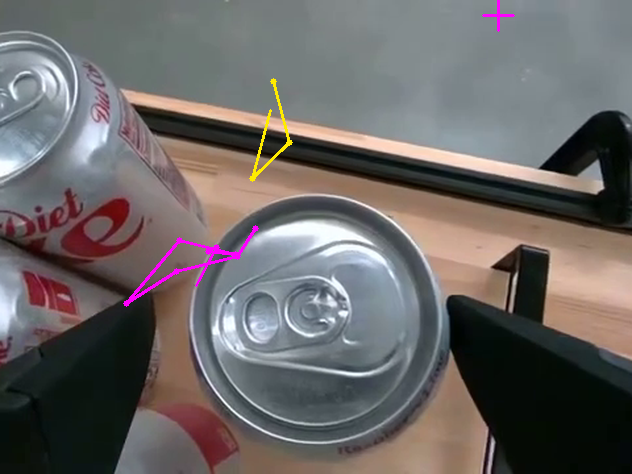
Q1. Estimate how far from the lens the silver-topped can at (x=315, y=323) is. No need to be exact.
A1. 10 centimeters

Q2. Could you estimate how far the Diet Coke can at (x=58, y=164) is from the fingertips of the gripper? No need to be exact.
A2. 8 centimeters

